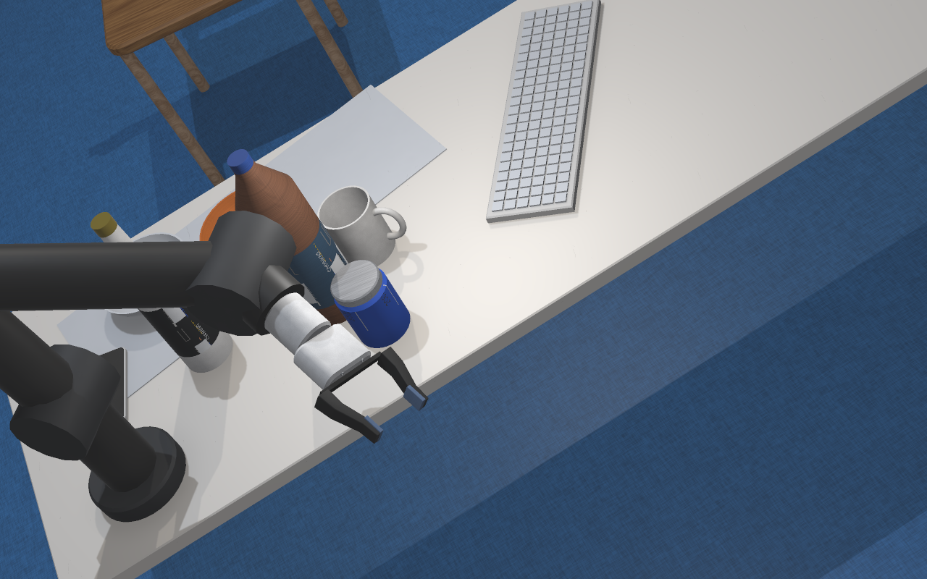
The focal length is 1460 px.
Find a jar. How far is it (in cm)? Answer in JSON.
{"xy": [370, 304], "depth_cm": 195.1}
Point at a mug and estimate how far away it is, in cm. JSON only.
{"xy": [359, 225], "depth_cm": 206.4}
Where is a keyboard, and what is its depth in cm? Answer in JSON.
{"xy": [545, 113], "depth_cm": 217.1}
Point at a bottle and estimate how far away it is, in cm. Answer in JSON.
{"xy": [298, 221], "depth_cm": 194.2}
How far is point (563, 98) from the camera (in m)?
2.177
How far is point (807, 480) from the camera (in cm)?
235.6
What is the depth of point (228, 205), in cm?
228.7
